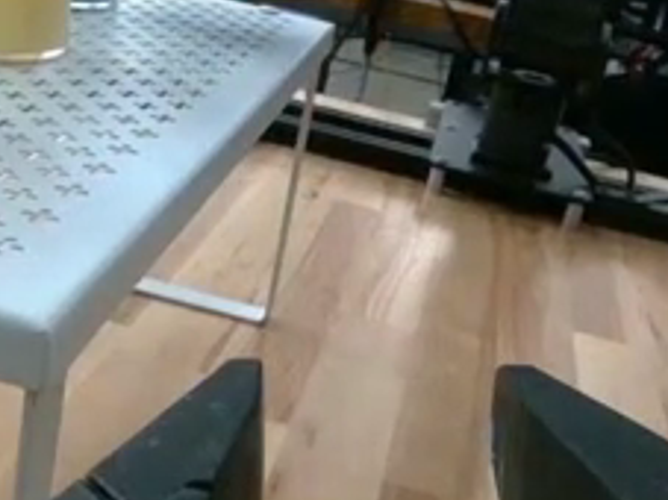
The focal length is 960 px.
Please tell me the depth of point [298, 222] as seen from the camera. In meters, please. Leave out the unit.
0.656
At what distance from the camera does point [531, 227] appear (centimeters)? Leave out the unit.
74.4
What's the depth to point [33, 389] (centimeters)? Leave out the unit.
16.4
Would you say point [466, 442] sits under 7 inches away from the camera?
no
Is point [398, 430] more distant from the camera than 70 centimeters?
no
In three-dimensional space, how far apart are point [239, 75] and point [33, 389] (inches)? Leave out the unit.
7.8
